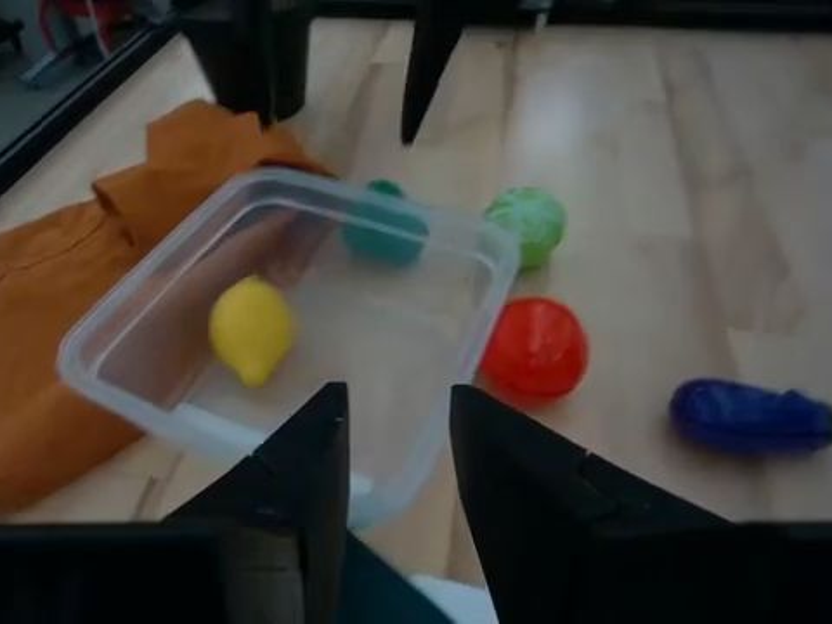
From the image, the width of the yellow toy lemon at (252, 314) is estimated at two inches.
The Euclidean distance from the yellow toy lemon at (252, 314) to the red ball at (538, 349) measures six inches.
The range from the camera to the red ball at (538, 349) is eleven inches.
